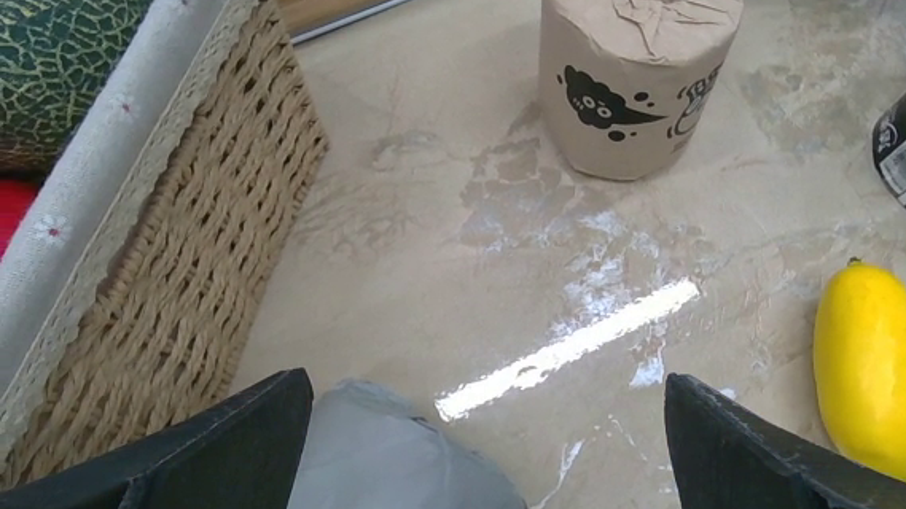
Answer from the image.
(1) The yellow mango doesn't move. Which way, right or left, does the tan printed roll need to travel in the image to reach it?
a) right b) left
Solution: a
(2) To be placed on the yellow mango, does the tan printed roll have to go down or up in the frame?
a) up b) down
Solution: b
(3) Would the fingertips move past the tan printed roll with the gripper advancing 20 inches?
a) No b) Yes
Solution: b
